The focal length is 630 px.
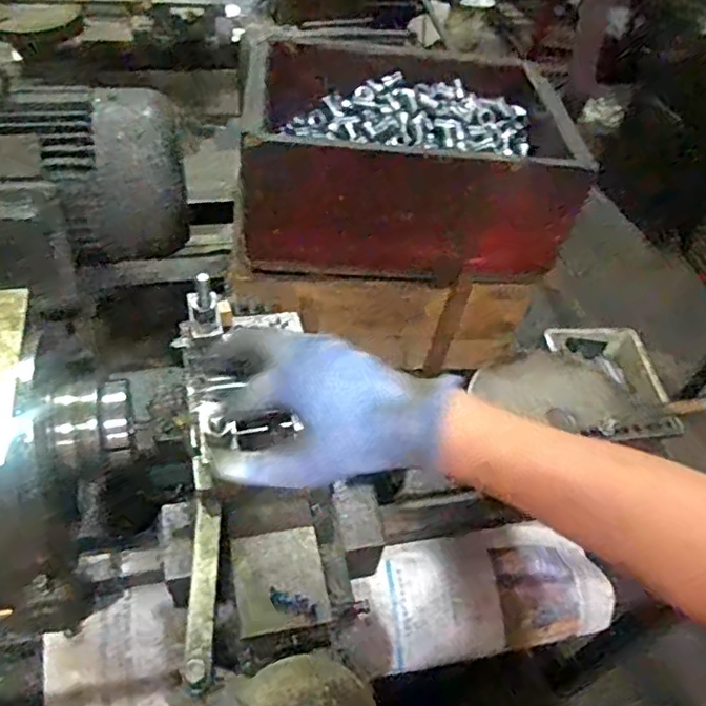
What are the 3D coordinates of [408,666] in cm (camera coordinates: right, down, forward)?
(5.1, 29.3, 59.1)

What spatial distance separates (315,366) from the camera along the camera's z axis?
1.161 ft

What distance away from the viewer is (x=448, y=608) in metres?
0.615

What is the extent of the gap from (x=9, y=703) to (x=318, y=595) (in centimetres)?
33.3

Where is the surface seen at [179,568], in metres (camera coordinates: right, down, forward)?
(-0.138, 0.171, 0.491)

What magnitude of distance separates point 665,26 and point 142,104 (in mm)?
2254

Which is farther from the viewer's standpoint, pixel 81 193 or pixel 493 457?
pixel 81 193

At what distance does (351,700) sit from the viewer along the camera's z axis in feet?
1.349

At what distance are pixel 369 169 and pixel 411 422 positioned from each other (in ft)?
1.221

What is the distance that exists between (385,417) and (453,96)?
54.2 centimetres

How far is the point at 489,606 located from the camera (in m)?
0.625

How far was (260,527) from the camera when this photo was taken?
0.500 meters

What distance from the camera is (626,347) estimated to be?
0.872 metres

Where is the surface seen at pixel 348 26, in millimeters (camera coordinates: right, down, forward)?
(-8, -528, 1015)

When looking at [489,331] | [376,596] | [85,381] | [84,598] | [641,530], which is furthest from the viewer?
[489,331]

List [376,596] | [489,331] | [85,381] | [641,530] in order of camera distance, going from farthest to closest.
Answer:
[489,331], [85,381], [376,596], [641,530]

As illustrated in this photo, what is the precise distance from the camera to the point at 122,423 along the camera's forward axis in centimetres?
45.0

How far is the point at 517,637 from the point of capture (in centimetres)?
62.0

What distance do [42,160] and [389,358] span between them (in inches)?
17.79

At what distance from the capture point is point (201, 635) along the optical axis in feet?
1.389

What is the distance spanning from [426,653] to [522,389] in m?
0.271

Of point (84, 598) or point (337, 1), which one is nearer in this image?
point (84, 598)

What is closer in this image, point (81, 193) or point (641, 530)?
point (641, 530)
